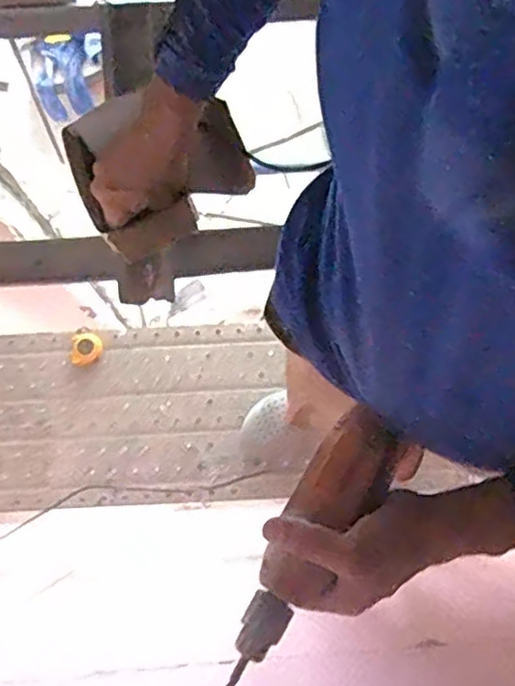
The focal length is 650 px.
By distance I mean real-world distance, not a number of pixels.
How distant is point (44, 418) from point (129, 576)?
43.0 cm

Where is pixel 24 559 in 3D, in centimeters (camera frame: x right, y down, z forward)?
(-52.1, 48.4, 144.2)

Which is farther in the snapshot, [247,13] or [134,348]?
[134,348]

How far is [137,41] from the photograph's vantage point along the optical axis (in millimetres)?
726

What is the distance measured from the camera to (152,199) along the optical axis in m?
0.623

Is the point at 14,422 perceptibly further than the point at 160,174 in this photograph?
Yes

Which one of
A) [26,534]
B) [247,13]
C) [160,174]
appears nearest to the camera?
[247,13]

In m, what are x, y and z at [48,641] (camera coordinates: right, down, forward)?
(-0.426, 0.608, 1.320)

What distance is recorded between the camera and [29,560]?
144.4 centimetres

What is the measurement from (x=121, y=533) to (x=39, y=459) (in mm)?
271

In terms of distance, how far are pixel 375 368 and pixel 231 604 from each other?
102.6 centimetres

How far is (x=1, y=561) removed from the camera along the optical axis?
4.699 feet

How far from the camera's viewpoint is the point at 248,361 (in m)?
1.594

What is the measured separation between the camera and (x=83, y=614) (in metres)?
1.366

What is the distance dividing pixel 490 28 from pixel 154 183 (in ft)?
1.020

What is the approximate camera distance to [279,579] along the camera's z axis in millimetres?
494

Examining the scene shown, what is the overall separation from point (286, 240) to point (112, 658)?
103.7cm

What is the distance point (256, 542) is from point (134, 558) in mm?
280

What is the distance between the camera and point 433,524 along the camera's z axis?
1.598 ft

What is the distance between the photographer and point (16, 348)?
5.213ft

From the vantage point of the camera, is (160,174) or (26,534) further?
(26,534)

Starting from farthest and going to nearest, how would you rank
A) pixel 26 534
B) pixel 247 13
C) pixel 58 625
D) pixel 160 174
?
pixel 26 534 → pixel 58 625 → pixel 160 174 → pixel 247 13

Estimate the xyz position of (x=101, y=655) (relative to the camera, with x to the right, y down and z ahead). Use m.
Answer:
(-0.311, 0.625, 1.302)
